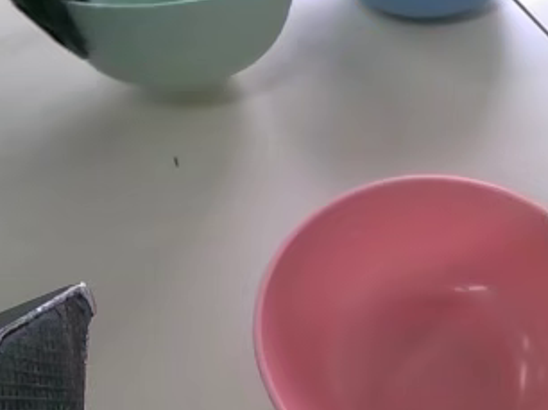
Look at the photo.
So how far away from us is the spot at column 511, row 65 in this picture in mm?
395 mm
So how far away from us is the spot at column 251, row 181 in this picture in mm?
356 mm
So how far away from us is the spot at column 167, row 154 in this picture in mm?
372 mm
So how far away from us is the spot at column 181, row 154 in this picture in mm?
371 mm
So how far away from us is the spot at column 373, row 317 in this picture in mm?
278 mm
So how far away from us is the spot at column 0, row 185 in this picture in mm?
368 mm
